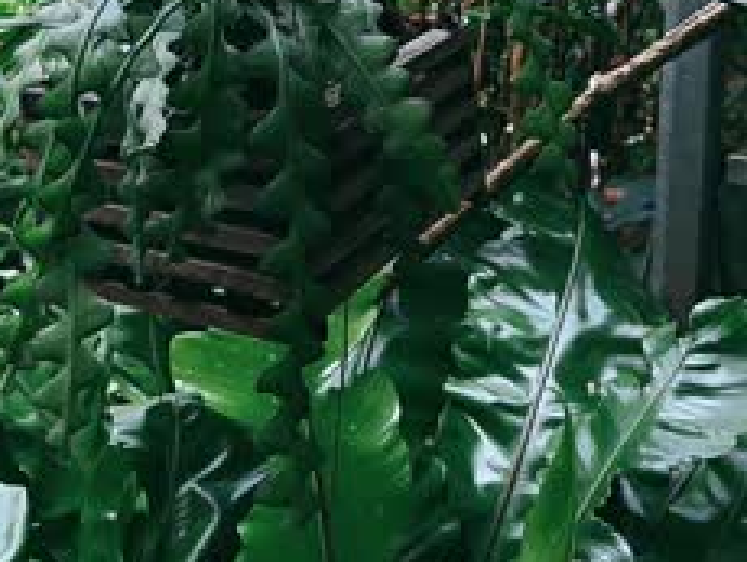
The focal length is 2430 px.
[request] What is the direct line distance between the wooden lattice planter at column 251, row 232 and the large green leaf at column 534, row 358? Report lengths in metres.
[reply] 0.56
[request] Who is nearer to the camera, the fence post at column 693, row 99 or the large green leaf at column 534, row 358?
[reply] large green leaf
